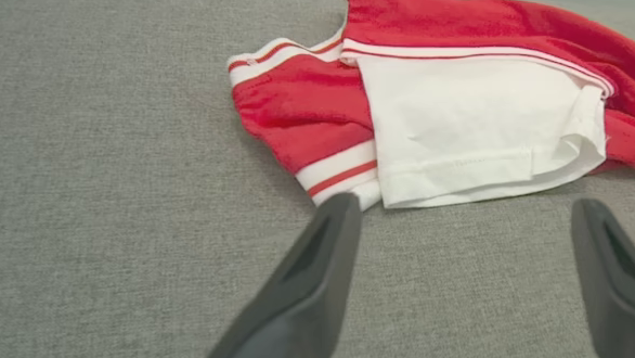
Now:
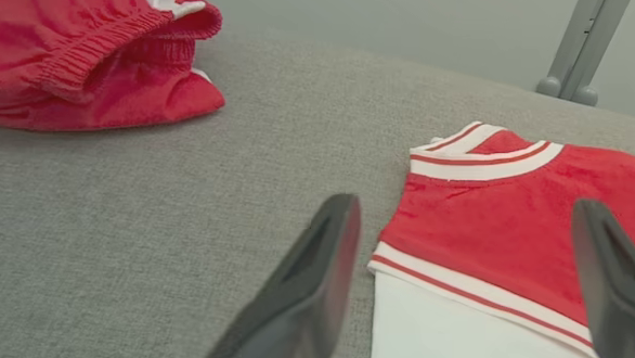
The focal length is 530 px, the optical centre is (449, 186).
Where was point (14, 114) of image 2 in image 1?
out of view
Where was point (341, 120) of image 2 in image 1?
[94, 74]
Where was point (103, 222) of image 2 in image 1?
out of view
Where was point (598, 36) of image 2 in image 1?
out of view
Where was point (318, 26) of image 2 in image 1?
out of view
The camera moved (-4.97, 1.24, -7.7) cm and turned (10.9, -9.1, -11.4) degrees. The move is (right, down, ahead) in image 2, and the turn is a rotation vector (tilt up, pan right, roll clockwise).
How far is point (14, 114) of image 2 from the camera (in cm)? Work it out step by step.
In image 1: out of view, so can't triangulate
Estimated depth ~ 26.9 cm
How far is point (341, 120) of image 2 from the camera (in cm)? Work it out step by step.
In image 1: (94, 74)
Lens distortion: too large to triangulate
Estimated depth ~ 37.1 cm
